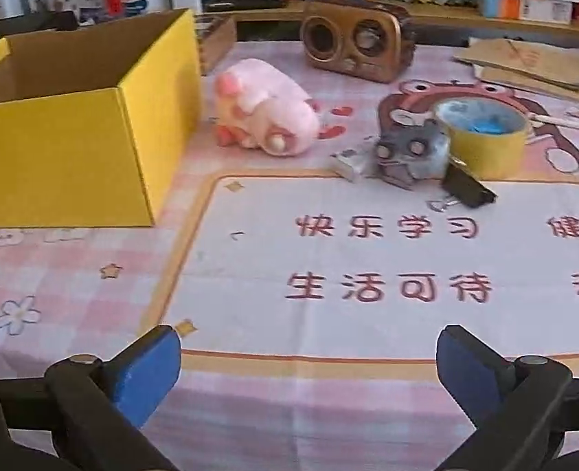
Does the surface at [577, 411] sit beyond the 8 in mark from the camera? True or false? False.
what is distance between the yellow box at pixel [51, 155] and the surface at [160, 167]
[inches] Approximately 3.6 in.
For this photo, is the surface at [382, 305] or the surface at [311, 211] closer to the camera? The surface at [382, 305].
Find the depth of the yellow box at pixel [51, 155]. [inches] Approximately 14.1 in.
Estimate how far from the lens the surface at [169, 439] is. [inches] Approximately 12.5 in.
